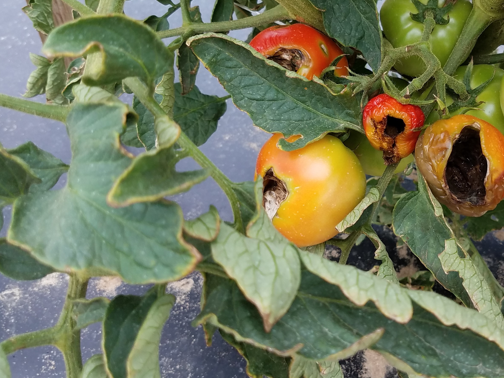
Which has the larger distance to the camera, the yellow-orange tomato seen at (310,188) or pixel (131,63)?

The yellow-orange tomato seen at (310,188).

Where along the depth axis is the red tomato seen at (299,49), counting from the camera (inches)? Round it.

About 17 in.

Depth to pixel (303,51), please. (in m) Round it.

About 0.43 m.

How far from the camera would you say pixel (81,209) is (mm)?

About 267 mm.

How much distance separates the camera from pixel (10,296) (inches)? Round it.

About 22 in.

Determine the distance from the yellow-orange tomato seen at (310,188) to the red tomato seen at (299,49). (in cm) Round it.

About 7 cm.

